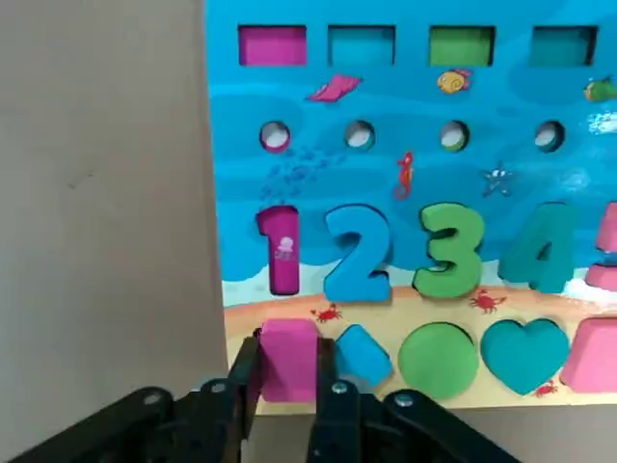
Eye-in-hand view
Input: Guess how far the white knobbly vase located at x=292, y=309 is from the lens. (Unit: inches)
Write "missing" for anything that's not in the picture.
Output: missing
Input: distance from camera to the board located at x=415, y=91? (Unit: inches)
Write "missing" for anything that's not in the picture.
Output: 5.7
